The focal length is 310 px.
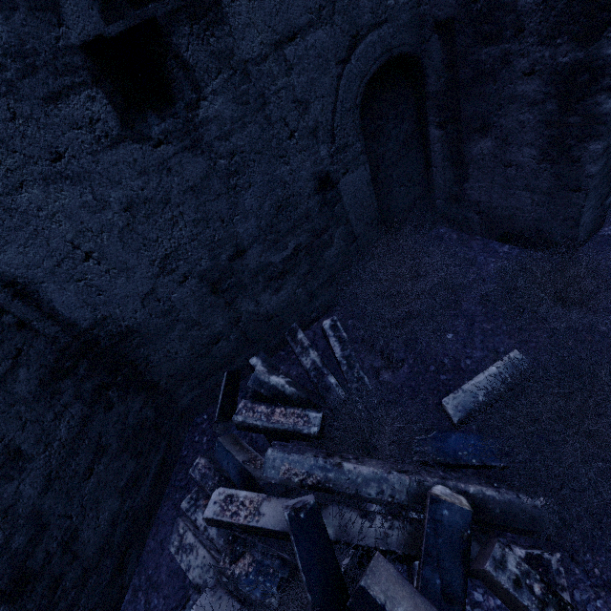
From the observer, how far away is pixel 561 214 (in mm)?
2686

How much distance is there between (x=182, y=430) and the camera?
10.1 feet

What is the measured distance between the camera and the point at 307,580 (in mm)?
1525

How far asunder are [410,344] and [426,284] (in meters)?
0.61

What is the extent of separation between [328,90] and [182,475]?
3585 mm

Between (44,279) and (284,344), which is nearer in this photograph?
(44,279)

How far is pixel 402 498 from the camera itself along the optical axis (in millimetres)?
1822

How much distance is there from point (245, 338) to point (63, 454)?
1.62 metres

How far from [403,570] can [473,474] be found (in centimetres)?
73

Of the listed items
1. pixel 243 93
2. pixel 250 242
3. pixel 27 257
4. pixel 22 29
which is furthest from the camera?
pixel 250 242

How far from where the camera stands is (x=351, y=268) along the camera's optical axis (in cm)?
349

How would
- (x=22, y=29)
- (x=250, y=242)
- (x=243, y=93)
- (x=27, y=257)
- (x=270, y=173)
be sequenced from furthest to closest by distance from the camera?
(x=250, y=242) > (x=270, y=173) > (x=243, y=93) > (x=27, y=257) > (x=22, y=29)

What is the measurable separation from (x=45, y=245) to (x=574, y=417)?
353 cm

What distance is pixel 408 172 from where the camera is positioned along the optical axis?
10.9 ft

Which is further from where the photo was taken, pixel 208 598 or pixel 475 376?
pixel 475 376

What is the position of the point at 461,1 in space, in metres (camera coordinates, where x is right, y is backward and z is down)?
(1.19, -2.32, -2.31)

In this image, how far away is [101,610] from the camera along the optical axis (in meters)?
2.12

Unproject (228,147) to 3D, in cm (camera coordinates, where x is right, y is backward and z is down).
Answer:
(-58, -229, -118)

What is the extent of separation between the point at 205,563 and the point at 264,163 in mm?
2962

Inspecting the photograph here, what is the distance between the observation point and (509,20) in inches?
85.4

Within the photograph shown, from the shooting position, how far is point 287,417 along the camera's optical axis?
2396mm

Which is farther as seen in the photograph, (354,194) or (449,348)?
(354,194)

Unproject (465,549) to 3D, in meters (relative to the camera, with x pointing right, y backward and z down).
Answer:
(0.76, -1.45, 1.16)
